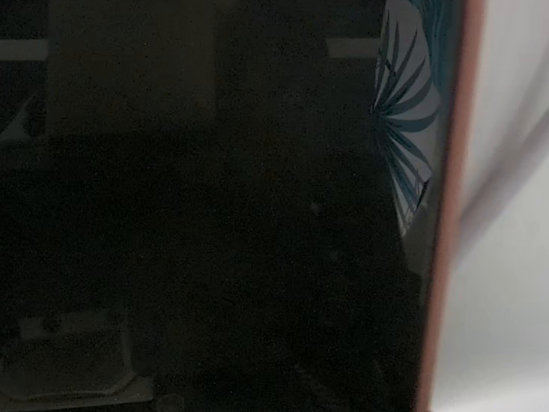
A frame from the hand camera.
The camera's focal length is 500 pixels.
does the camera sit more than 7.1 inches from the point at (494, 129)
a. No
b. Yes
a
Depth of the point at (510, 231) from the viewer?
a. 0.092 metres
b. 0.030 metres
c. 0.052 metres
a
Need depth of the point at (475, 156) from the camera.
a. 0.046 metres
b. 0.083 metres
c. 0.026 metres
b
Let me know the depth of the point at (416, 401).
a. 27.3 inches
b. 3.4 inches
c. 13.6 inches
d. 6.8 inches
b
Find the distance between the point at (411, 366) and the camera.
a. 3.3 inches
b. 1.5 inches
a
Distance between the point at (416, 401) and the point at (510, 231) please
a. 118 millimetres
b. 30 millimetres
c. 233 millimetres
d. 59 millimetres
b
